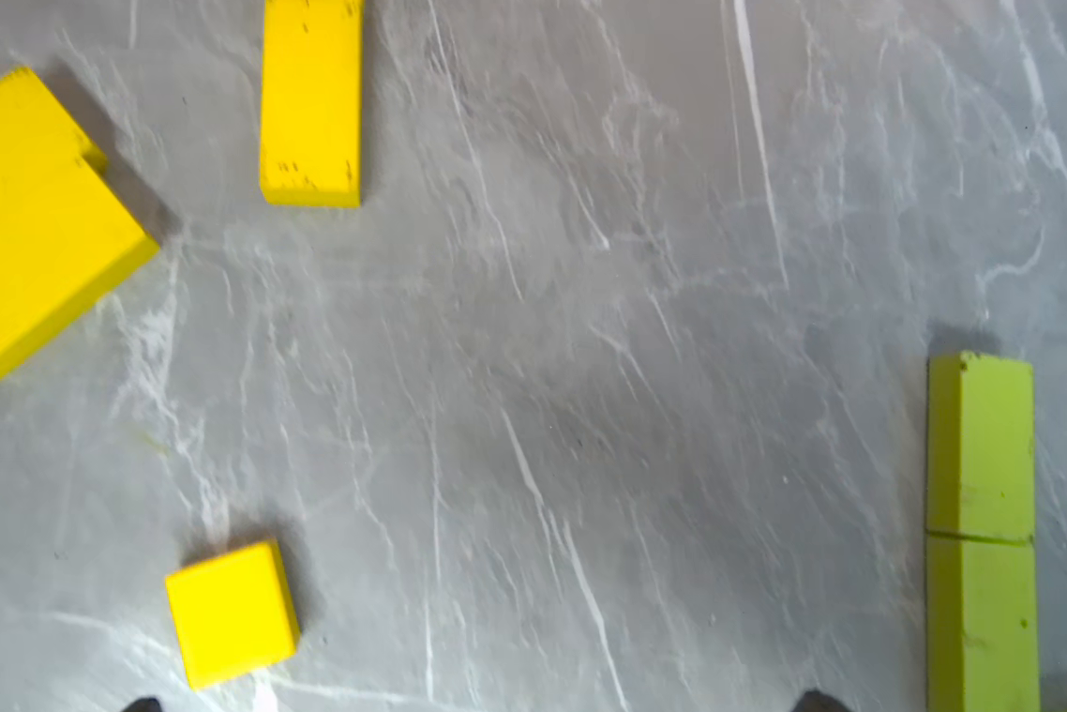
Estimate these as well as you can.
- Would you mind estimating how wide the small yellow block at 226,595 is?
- 3.2 cm
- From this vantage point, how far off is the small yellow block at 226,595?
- 17.9 cm
